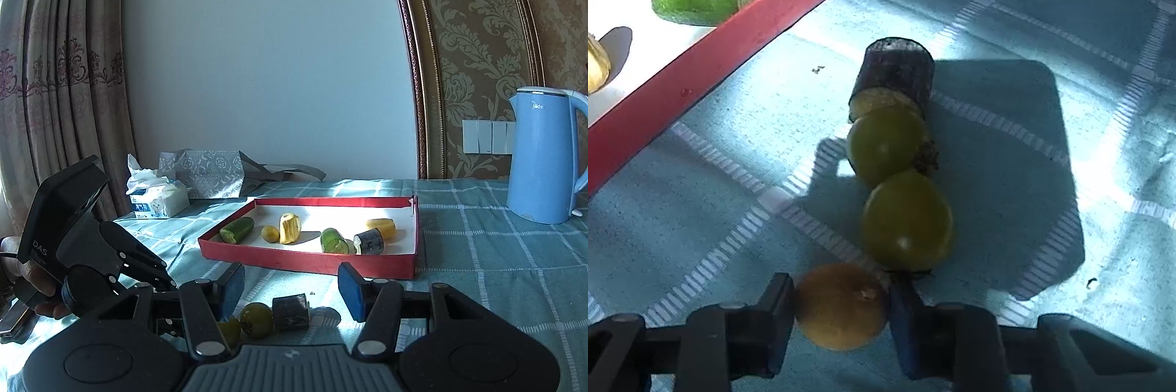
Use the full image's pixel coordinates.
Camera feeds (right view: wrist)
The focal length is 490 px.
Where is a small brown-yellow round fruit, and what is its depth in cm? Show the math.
Position in the image: (841, 315)
Edge pixels: (842, 263), (842, 351)
Apparent size = 351 - 263 = 88 px
Real size ≈ 2.7 cm
Depth = focal length · real size / apparent size = 490 · 2.7 / 88 = 15.0 cm
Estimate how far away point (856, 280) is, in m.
0.143
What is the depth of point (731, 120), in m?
0.237
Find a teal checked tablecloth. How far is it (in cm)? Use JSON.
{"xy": [1089, 25], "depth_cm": 25.8}
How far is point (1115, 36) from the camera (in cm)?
25.1
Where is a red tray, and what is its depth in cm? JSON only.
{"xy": [610, 169], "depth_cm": 21.6}
